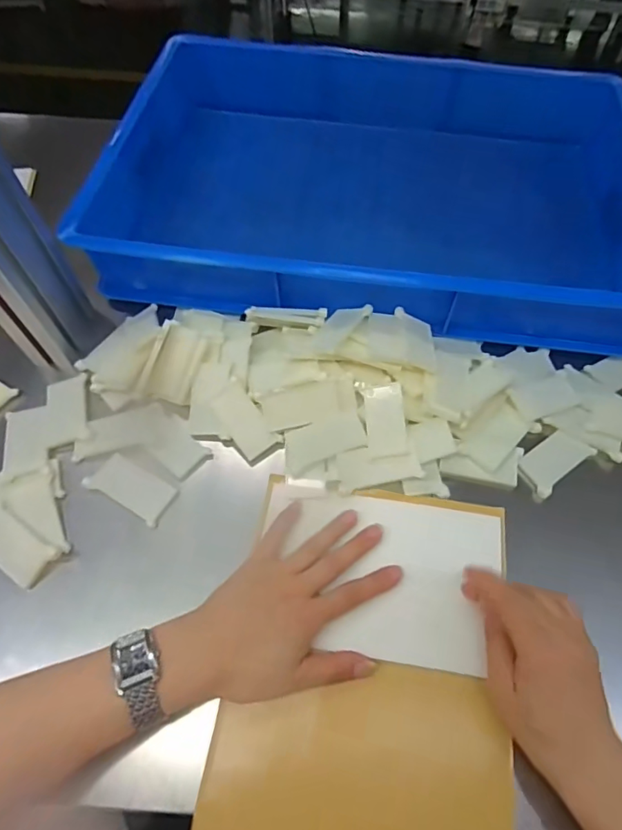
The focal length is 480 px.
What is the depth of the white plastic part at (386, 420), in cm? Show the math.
Opposite edges: (380, 386), (389, 456)
Real size ~ 6.5 cm
Apparent size = sqrt((389 - 380)**2 + (456 - 386)**2) = 71 px
Depth = focal length * real size / apparent size = 480 * 6.5 / 71 = 43.9 cm
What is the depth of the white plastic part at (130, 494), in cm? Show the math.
Opposite edges: (99, 467), (166, 508)
Real size ~ 6.6 cm
Apparent size = sqrt((166 - 99)**2 + (508 - 467)**2) = 79 px
Depth = focal length * real size / apparent size = 480 * 6.6 / 79 = 40.1 cm
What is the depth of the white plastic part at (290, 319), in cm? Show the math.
Opposite edges: (244, 316), (326, 318)
Real size ~ 8.3 cm
Apparent size = sqrt((326 - 244)**2 + (318 - 316)**2) = 82 px
Depth = focal length * real size / apparent size = 480 * 8.3 / 82 = 48.6 cm
